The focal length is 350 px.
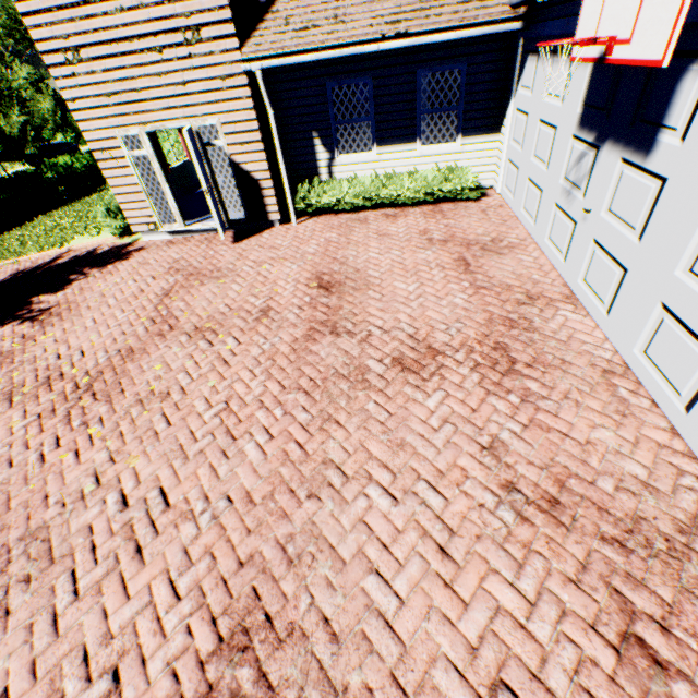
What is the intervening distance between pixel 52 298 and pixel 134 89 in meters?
4.78

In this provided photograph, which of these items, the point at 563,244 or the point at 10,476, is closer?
the point at 10,476

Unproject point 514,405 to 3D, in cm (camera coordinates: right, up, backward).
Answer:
(178, -61, -376)

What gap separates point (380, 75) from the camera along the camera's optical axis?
7691 millimetres

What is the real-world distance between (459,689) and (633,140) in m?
5.13

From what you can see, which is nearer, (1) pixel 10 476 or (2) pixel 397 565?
(2) pixel 397 565

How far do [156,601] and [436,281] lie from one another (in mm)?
5358

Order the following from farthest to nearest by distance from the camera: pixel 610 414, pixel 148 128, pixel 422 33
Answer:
pixel 148 128
pixel 422 33
pixel 610 414

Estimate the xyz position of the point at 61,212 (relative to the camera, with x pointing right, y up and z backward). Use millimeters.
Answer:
(-13535, 6447, -16438)

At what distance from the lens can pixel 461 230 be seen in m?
7.33

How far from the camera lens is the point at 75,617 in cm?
277

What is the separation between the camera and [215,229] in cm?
926

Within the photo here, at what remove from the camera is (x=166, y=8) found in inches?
254

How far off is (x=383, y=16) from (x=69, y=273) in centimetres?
904

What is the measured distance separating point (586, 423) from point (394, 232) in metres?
5.55

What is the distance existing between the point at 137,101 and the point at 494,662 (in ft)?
34.4

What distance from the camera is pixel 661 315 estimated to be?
3.35 meters

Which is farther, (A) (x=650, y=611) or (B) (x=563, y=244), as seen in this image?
(B) (x=563, y=244)

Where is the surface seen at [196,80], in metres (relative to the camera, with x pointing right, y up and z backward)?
(-3.10, 5.48, -7.11)

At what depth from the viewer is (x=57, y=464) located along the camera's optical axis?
3988mm

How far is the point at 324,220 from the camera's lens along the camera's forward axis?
889 centimetres

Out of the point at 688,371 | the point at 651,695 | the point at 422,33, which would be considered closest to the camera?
the point at 651,695

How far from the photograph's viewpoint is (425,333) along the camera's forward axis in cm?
489
